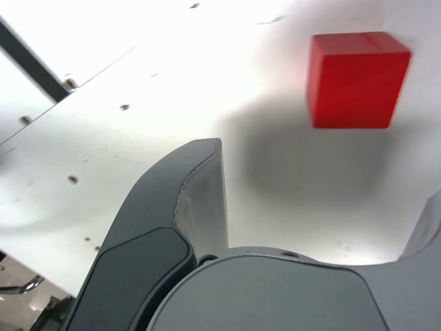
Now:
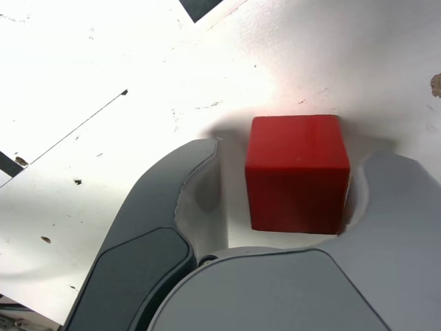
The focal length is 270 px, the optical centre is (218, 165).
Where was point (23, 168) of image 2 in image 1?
[68, 93]
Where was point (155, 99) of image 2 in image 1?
[221, 14]
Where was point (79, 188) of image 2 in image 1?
[123, 115]
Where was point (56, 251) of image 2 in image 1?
[81, 194]
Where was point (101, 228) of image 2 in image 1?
[135, 163]
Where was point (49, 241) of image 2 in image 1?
[75, 182]
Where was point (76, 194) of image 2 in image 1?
[118, 123]
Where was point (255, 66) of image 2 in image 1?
out of view
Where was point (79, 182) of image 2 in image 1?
[126, 107]
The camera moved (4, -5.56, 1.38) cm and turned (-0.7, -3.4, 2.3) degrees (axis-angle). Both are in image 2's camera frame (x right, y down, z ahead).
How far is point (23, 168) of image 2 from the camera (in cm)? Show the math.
Match in image 1: (68, 93)
Lens distortion: small
Without the rotation = (68, 93) rotated by (0.7, 3.4, -2.3) degrees = (85, 97)
Disparity in y = 97 - 168 = -71 px
Pixels from centre = 97 - 165 = -68 px
Depth = (focal length · move down - pixels from centre · move ahead) / disparity = (270 · (-5.56) - (-68) · 1.38) / (-71) = (-1501.2 - (-93.84)) / (-71) = -1407.36 / (-71) = 19.8 cm
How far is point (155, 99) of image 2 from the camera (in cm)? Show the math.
Match in image 1: (221, 14)
Lens distortion: small
Without the rotation = (221, 14) rotated by (0.7, 3.4, -2.3) degrees = (231, 9)
Disparity in y = 9 - 99 = -90 px
Pixels from centre = 9 - 165 = -156 px
Depth = (focal length · move down - pixels from centre · move ahead) / disparity = (270 · (-5.56) - (-156) · 1.38) / (-90) = (-1501.2 - (-215.28)) / (-90) = -1285.92 / (-90) = 14.3 cm
